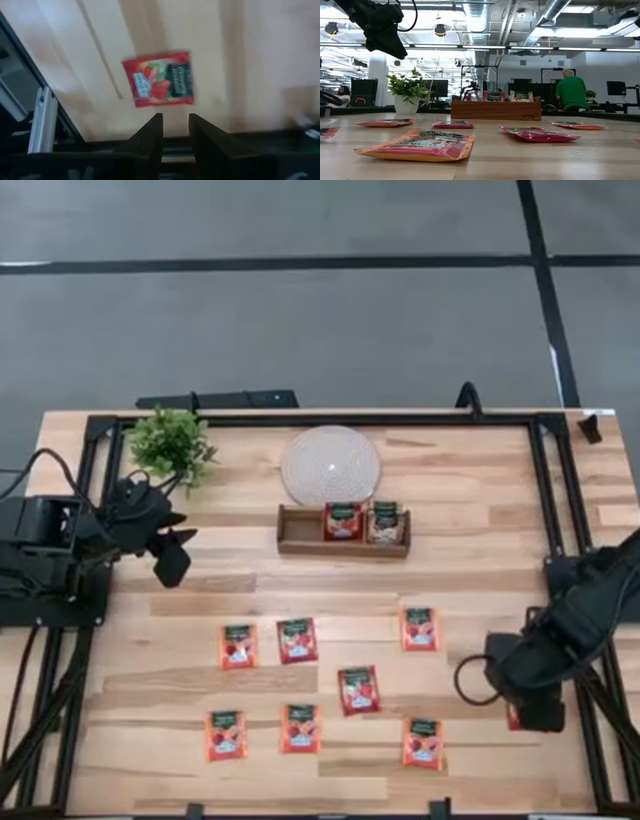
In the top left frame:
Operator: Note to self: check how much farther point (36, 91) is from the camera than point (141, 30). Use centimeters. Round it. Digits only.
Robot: 7
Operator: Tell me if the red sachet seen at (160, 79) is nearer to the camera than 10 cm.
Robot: no
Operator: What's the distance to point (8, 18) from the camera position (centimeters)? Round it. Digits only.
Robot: 19
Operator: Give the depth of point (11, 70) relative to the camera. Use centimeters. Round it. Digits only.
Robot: 22
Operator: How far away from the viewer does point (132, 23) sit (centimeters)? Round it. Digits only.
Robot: 16
